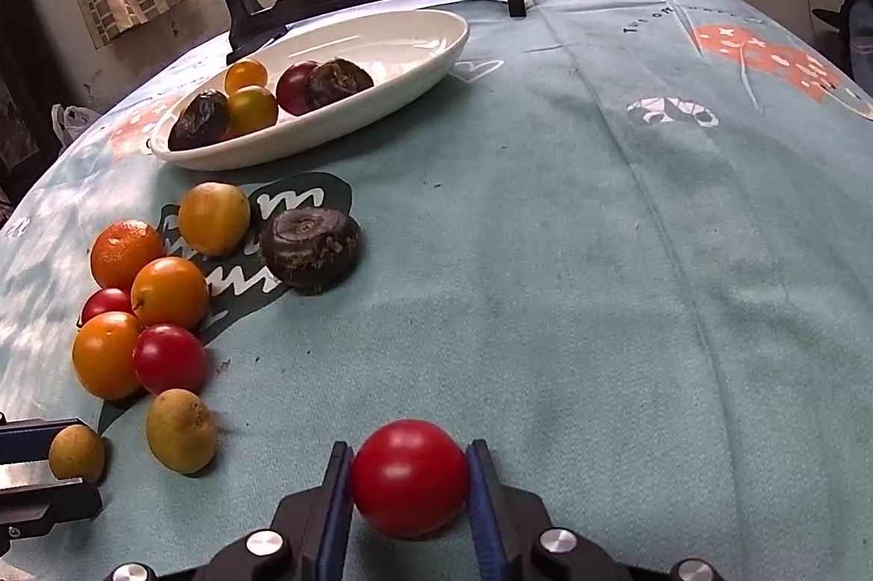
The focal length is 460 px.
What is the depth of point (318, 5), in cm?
45.8
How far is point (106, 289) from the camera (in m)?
0.195
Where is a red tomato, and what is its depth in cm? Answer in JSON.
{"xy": [409, 477], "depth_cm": 10.5}
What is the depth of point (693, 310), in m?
0.136
